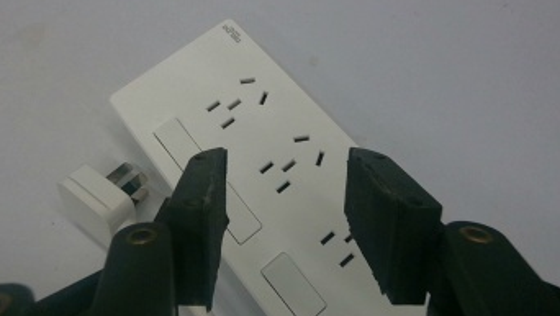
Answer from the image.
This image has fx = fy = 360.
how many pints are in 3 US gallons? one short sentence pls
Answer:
There are 24 US pints in 3 US gallons.
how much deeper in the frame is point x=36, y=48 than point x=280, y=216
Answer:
5.5 centimeters
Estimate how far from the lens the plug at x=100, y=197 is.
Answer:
15.9 centimeters
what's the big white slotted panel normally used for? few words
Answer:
powering several electrical devices
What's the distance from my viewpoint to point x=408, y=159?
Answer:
20.7 centimeters
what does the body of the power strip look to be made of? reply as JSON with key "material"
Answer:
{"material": "plastic"}
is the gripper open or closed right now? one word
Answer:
Open
